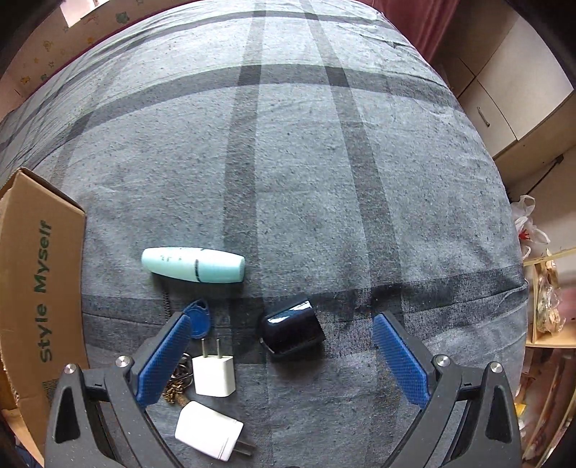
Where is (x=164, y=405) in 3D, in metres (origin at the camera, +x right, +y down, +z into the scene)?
(-0.108, 0.140, 0.141)

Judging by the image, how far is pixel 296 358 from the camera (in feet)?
0.505

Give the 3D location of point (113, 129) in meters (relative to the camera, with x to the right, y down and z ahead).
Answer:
(-0.233, -0.165, 0.200)

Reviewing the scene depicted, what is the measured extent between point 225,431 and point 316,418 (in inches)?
2.90

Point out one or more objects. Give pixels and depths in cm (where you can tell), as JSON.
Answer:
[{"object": "shiny dark blue block", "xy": [292, 329], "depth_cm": 13.2}, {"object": "mint green tube", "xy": [193, 265], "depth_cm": 14.9}, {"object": "blue key fob", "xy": [198, 319], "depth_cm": 16.0}, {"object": "shelf", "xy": [547, 306]}]

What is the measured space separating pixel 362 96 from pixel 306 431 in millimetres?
359

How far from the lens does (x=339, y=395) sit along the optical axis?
0.145 meters

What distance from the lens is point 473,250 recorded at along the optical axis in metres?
0.171

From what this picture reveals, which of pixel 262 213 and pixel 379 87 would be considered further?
pixel 379 87

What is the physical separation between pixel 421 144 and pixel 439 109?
10.8cm

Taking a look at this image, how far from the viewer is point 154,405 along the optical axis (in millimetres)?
140

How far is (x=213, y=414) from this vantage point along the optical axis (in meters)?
0.140

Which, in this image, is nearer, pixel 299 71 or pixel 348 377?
pixel 348 377

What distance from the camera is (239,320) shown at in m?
0.161

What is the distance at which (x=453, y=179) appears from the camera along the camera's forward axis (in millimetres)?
190

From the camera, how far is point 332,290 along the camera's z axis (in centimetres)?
16.5

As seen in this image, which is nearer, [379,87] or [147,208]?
[147,208]

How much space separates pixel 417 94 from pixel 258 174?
273mm
